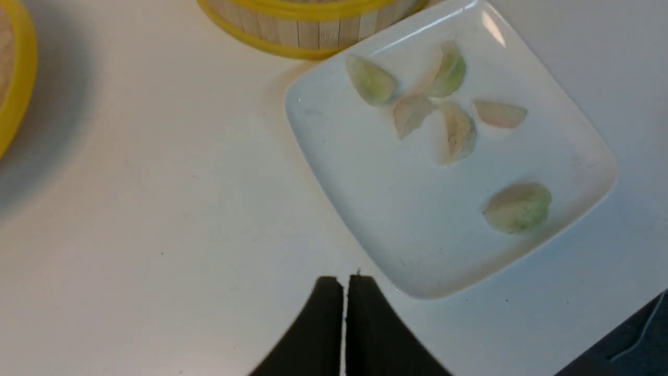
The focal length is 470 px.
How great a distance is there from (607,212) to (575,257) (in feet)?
0.176

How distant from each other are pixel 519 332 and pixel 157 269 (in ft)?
0.979

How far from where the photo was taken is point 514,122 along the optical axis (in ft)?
1.414

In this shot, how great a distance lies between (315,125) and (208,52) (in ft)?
0.413

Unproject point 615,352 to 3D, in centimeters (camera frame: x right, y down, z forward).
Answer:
(78.8, 44.9, 133.7)

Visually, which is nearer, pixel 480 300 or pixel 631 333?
pixel 480 300

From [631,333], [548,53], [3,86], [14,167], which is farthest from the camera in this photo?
[631,333]

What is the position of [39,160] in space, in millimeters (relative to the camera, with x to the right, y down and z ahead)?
(-253, -29, 404)

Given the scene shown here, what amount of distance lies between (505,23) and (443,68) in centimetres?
7.9

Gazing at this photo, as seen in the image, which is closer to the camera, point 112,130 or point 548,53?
point 112,130

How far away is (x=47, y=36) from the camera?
17.34 inches

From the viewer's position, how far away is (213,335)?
1.212ft

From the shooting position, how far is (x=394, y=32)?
0.443m

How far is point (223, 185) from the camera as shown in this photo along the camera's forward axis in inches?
16.00

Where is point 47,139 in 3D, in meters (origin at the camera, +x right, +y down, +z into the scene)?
(-0.250, -0.047, 0.410)

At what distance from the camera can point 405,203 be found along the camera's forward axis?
16.10 inches

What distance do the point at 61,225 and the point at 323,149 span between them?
22.5 centimetres

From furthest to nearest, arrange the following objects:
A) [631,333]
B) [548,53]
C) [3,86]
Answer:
1. [631,333]
2. [548,53]
3. [3,86]

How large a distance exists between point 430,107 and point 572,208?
15.3 centimetres

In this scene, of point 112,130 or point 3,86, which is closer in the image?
point 3,86

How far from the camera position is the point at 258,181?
409mm

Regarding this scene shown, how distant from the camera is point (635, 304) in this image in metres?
0.399

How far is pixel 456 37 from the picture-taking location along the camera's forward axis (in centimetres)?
46.0
